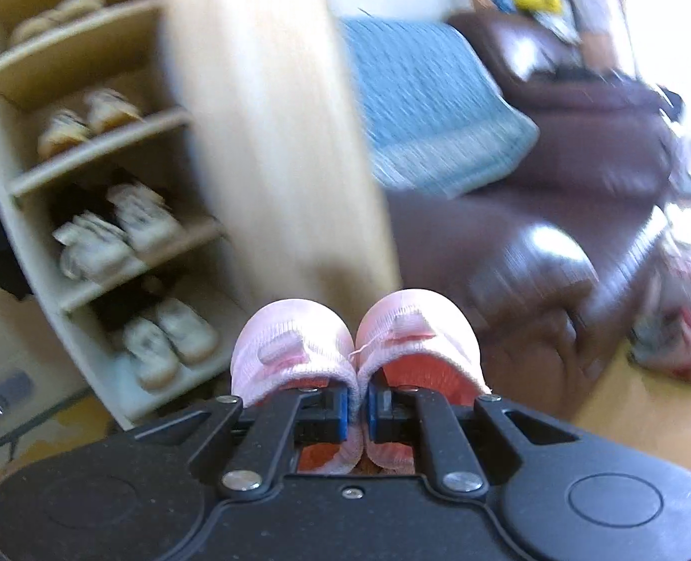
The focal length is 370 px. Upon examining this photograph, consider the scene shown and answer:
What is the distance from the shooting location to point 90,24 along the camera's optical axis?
0.303 metres

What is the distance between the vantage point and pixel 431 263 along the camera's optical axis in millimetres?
304

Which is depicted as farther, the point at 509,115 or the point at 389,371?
the point at 509,115

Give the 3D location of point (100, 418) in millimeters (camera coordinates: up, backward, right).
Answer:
(-423, -922, -770)

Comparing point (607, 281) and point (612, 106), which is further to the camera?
point (612, 106)

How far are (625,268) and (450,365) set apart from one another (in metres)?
0.659

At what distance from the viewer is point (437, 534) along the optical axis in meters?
0.044

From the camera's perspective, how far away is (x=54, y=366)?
966 millimetres

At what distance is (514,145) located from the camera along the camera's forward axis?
1.021 meters

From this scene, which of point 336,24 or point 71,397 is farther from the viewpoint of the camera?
point 71,397

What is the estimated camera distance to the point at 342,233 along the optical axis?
283 mm

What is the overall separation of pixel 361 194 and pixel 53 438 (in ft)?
4.143

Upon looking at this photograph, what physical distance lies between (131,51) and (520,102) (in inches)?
48.88

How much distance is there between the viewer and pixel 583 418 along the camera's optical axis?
0.608 m

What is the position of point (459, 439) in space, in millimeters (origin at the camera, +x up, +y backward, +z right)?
(-33, -70, 24)

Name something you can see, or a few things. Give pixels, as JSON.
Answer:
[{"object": "pink shoes", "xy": [362, 342]}]

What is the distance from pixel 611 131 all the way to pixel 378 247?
0.911 metres

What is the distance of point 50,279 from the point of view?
1.377 ft
